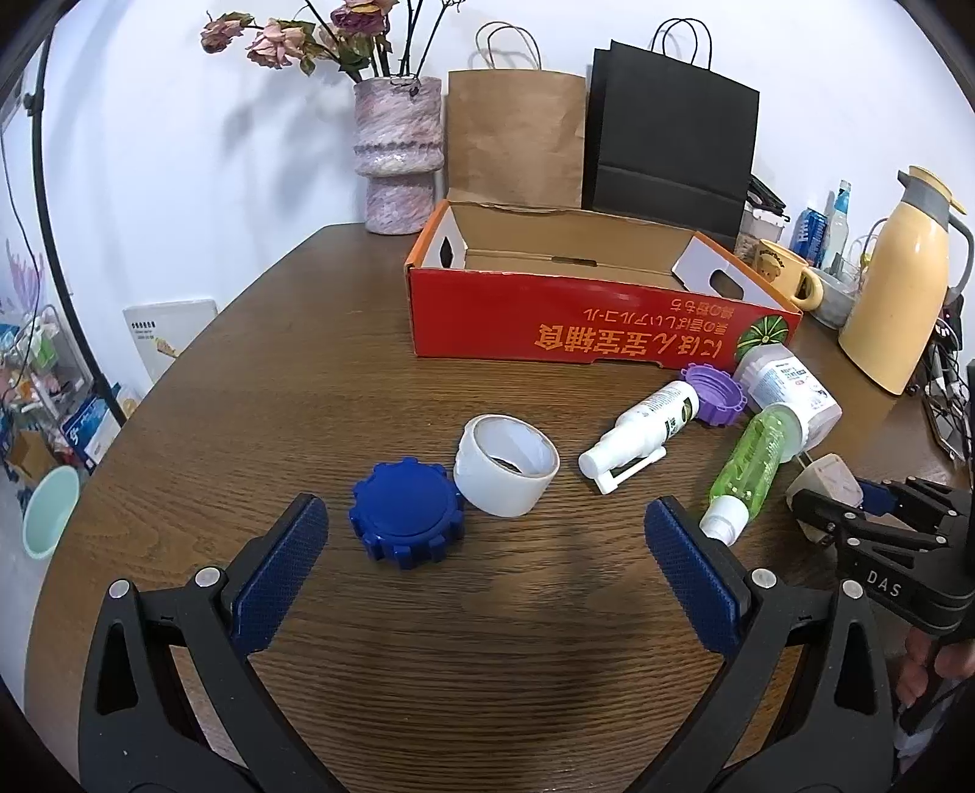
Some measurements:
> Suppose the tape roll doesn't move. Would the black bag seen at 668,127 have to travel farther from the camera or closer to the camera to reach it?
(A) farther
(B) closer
B
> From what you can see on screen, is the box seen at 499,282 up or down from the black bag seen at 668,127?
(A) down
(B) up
A
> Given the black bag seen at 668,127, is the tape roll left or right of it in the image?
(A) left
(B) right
A
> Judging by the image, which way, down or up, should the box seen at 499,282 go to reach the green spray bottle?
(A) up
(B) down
B
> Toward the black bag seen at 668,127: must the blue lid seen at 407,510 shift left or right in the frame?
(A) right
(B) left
A
